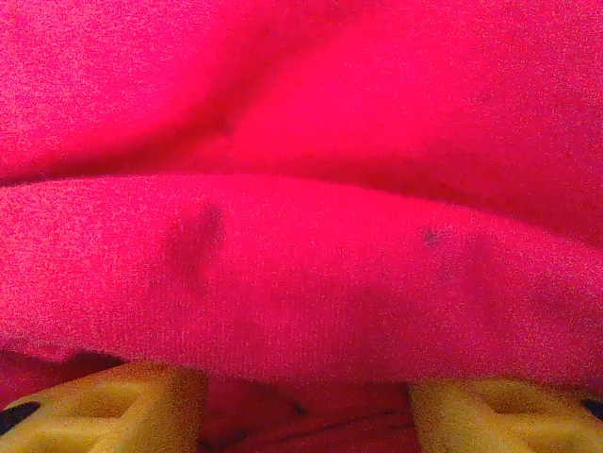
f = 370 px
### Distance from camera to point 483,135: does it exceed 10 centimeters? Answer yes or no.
No.

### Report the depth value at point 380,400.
About 0.086 meters.

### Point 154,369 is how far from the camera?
About 0.075 meters.

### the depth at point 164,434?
About 0.068 meters.

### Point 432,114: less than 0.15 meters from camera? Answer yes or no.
Yes.

